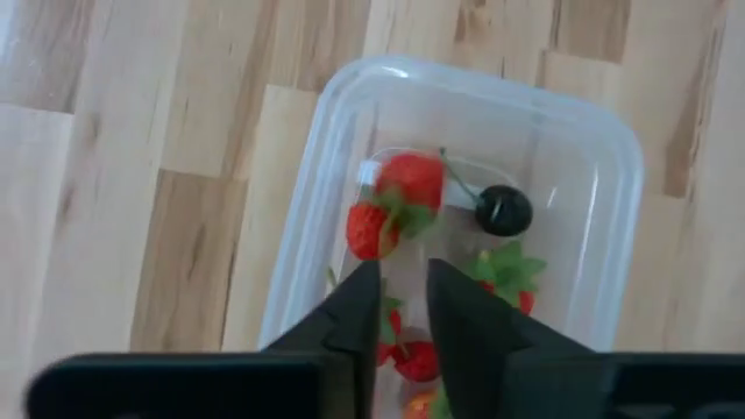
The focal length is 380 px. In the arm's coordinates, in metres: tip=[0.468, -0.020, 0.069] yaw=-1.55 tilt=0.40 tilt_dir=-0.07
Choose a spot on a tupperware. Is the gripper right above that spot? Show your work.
Tupperware: at (501, 90)
Spot straight below the gripper: (390, 260)
Error right in the image ~ 0.037 m
Error up in the image ~ 0.065 m
Image right, in the arm's axes = (cos(yaw), sin(yaw)) = (cos(-1.55), sin(-1.55)) = (0.021, -1.000)
Image up, in the arm's axes = (-sin(yaw), cos(yaw)) = (1.000, 0.021)
Move = error right * image right + error up * image up = 0.037 * (0.021, -1.000) + 0.065 * (1.000, 0.021) = (0.066, -0.036) m
New position = tip + move = (0.468, -0.020) + (0.066, -0.036) = (0.534, -0.056) m
Length of the move = sqrt(0.066**2 + (-0.036)**2) = 0.075 m
Lined up (within 0.02 m)? 0.075 >= 0.02, so no
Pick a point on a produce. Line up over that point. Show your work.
Produce: at (406, 191)
Spot straight below the gripper: (390, 260)
Error right in the image ~ 0.006 m
Error up in the image ~ 0.031 m
Image right, in the arm's axes = (cos(yaw), sin(yaw)) = (cos(-1.55), sin(-1.55)) = (0.021, -1.000)
Image up, in the arm's axes = (-sin(yaw), cos(yaw)) = (1.000, 0.021)
Move = error right * image right + error up * image up = 0.006 * (0.021, -1.000) + 0.031 * (1.000, 0.021) = (0.031, -0.005) m
New position = tip + move = (0.468, -0.020) + (0.031, -0.005) = (0.499, -0.025) m
Length of the move = sqrt(0.031**2 + (-0.005)**2) = 0.031 m
Lined up before the move (within 0.02 m)? 0.031 >= 0.02, so no
